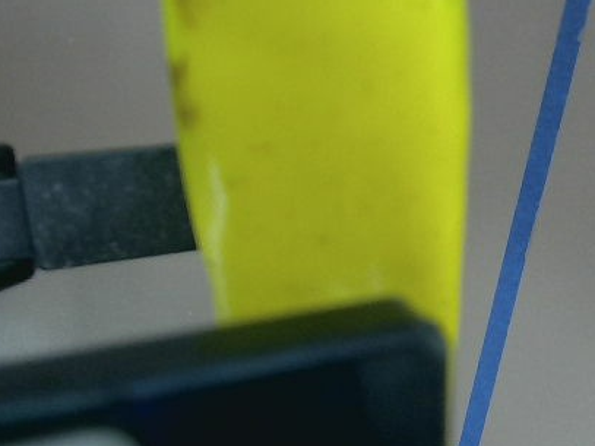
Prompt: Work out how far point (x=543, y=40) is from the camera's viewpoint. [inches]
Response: 11.5 inches.

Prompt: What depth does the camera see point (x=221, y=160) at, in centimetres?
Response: 8.4 centimetres.

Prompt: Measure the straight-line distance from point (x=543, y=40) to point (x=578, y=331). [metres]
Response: 0.134 metres.

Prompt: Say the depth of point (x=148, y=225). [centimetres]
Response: 13.6 centimetres.

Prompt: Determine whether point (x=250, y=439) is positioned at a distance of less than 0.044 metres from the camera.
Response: No.

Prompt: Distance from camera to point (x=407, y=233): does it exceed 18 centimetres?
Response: No.

